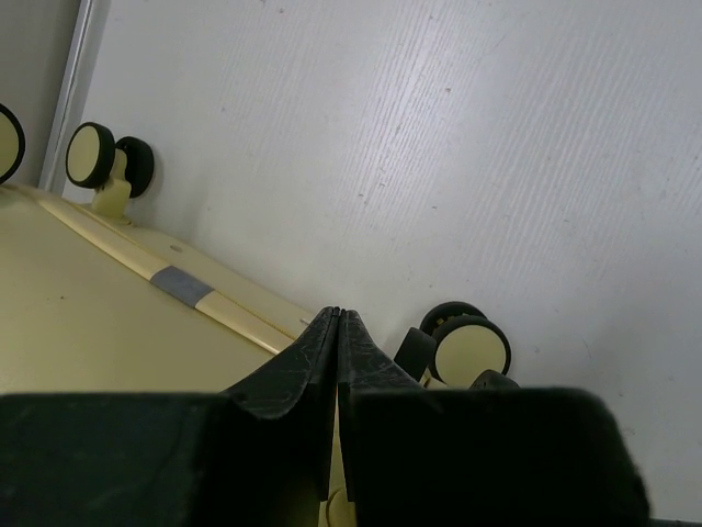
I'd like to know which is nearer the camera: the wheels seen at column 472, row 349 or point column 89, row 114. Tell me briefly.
the wheels seen at column 472, row 349

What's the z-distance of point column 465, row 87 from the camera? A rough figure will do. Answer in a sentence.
It's 31 cm away.

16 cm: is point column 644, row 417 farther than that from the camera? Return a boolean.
true

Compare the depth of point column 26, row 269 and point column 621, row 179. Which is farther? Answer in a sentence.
Point column 621, row 179 is further away.

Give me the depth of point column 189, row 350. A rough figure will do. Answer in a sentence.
Its depth is about 18 cm.

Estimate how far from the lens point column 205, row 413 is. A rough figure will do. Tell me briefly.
Approximately 3 cm.

